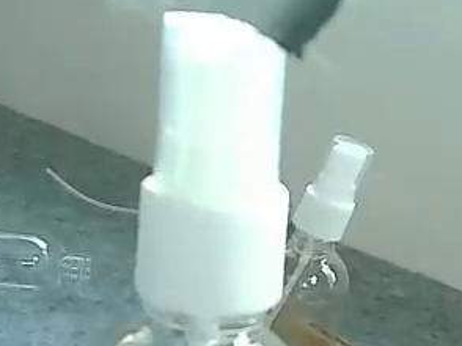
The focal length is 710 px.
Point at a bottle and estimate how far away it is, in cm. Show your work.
Pixel: (318, 280)
Opposite edges: (307, 321), (343, 136)
Apparent size = √((343 - 307)² + (321 - 136)²) = 188 px
Real size ≈ 8.6 cm
Depth = focal length × real size / apparent size = 710 × 8.6 / 188 = 32.5 cm
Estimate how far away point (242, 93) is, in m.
0.08
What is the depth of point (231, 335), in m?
0.10
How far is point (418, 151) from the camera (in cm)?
47.3
